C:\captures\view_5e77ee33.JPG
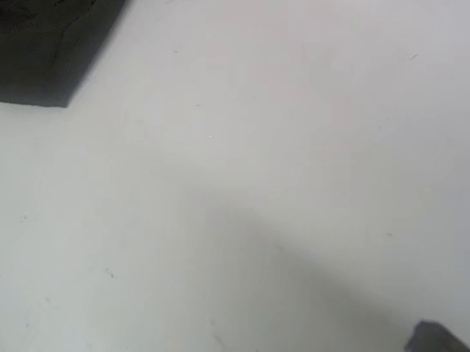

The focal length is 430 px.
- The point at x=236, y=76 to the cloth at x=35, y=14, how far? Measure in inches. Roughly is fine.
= 6
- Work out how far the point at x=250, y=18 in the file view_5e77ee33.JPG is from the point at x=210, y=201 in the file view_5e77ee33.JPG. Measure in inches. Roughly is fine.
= 5
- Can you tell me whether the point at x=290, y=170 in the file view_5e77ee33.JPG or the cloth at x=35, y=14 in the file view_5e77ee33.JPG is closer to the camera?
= point at x=290, y=170 in the file view_5e77ee33.JPG
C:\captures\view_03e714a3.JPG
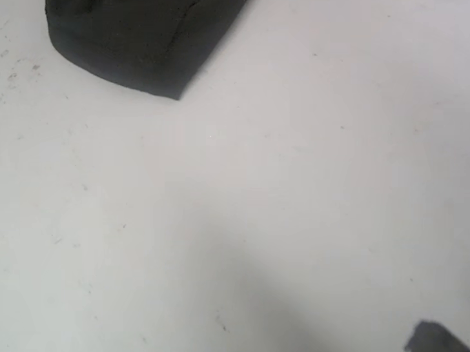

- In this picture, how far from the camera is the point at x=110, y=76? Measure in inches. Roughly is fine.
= 10
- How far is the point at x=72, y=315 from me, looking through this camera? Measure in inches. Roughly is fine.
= 8
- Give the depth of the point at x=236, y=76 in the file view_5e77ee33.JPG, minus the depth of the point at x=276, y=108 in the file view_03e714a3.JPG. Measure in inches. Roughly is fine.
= 2
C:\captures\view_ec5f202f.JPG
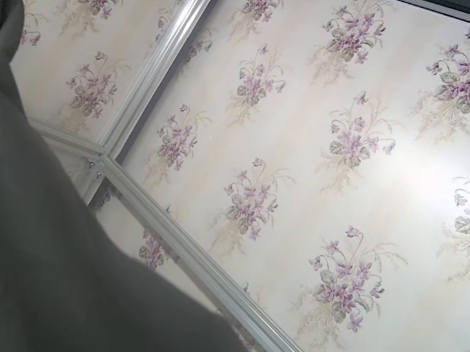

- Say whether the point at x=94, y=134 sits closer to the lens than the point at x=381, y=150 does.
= Nope.
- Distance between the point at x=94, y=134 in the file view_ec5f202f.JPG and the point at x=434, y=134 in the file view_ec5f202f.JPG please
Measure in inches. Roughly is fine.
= 26
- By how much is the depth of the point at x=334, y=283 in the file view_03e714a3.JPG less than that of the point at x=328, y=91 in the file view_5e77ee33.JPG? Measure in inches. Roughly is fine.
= 3
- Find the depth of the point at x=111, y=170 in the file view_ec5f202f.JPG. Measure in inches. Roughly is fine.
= 36
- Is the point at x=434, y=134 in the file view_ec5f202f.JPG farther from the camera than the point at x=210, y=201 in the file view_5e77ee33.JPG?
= Yep.
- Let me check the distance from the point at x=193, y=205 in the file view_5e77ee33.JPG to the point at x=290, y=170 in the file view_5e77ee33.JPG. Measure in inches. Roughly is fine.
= 2
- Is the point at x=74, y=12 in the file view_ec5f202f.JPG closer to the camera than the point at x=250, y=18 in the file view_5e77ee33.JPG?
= Nope.
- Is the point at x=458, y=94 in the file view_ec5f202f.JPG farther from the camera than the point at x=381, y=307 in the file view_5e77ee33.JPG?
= Yep.
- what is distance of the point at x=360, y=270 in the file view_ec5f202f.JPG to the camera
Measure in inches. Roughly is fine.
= 29
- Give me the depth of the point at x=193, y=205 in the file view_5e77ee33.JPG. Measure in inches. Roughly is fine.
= 10
